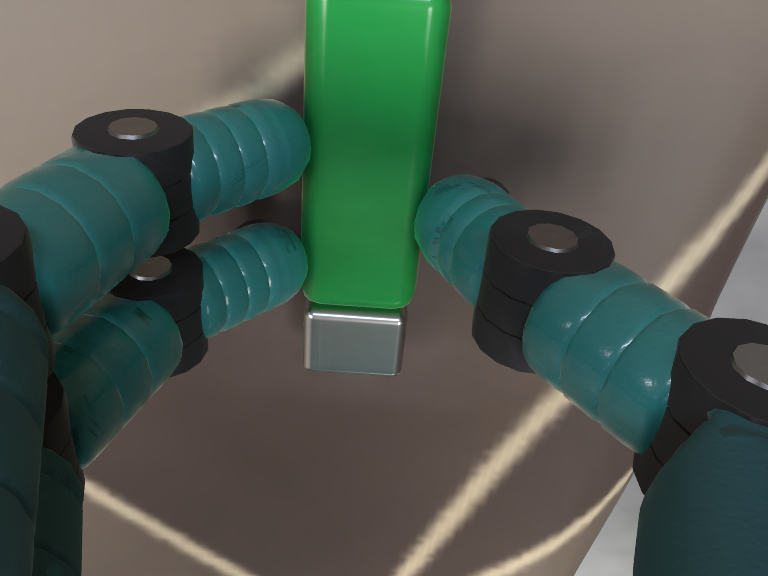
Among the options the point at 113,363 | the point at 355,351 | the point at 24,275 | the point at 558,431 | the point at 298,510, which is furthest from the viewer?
the point at 298,510

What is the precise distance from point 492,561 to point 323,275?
10.9cm

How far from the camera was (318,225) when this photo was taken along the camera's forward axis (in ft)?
0.415

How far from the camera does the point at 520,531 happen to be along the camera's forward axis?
0.623 feet

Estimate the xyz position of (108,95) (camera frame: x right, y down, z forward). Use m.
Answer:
(-0.048, -0.033, 0.126)

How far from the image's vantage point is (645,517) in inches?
2.96

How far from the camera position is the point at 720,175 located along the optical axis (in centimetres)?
13.3

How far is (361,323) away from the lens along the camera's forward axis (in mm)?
138

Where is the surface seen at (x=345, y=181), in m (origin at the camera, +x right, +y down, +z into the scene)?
(-0.006, -0.018, 0.122)

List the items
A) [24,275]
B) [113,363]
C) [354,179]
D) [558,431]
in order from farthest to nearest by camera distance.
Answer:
1. [558,431]
2. [354,179]
3. [113,363]
4. [24,275]

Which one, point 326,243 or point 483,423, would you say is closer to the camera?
point 326,243

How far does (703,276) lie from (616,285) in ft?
0.197

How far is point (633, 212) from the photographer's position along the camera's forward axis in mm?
138

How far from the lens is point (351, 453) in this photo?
17.7cm

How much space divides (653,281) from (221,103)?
0.295ft

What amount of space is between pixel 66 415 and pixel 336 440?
9.2 centimetres

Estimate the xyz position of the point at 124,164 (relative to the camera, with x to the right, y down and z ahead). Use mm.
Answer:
(-33, -16, 93)

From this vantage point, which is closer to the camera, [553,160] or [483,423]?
[553,160]

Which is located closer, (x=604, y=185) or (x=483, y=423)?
(x=604, y=185)

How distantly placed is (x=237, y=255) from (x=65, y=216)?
40 millimetres

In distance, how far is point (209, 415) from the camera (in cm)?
17.0

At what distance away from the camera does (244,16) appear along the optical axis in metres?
0.119

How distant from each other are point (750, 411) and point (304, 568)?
0.510 feet
